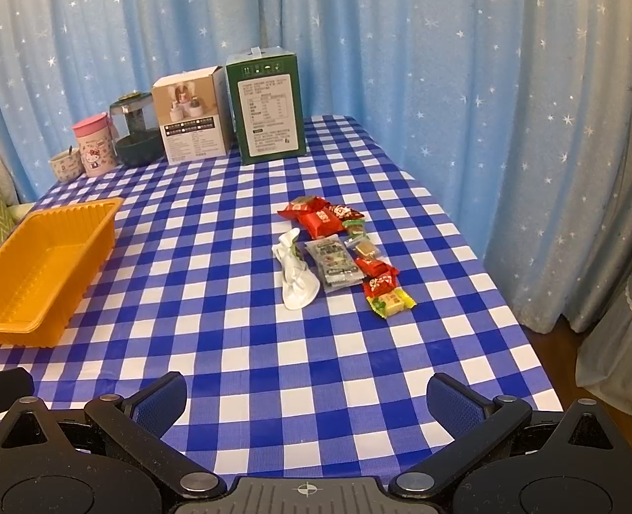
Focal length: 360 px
Prompt: Which one is more in the foreground, the white crumpled pouch at (296, 273) or the point at (47, 161)? Use a full sentence.
Response: Between the white crumpled pouch at (296, 273) and the point at (47, 161), the one closer to the camera is the white crumpled pouch at (296, 273).

Prompt: which one closer to camera, the point at (470, 278) or the point at (517, 227)? Use a full sentence.
Response: Between the point at (470, 278) and the point at (517, 227), the one closer to the camera is the point at (470, 278).

Prompt: Tell me the distance from the viewpoint to the point at (508, 221). A rough figure will do. Use a full sentence.
Response: Looking through the camera, the point at (508, 221) is about 110 cm away.

Prompt: How much distance separates the camera from the point at (190, 470)? A rough figure will do. Use a full sentence.
Response: The estimated depth of the point at (190, 470) from the camera is 6 cm.

Prompt: From where the camera is, is the point at (416, 221) the more distant one compared to the point at (456, 297)? (yes/no)
Response: Yes

